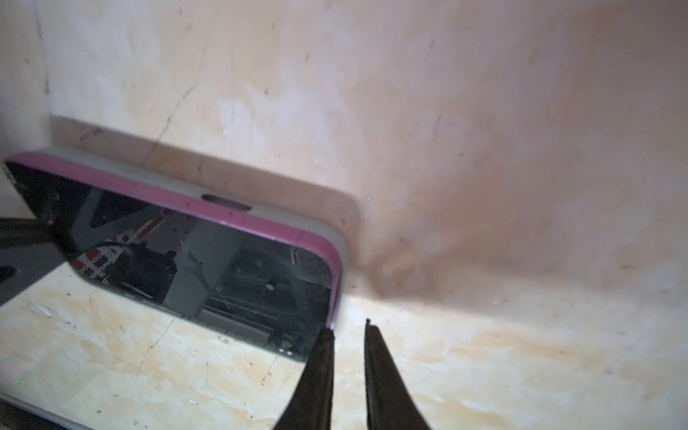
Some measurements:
Query: In which lateral direction, left or right, does the magenta phone sit relative to the gripper?
Result: Left.
Query: In the gripper's own frame, what's the up/down move from the current aim to the magenta phone, in inches?
Result: Up: 0.8 in.
Query: I need the approach-axis distance from the fingertips to the magenta phone. [inches]
Result: 0.8 in.
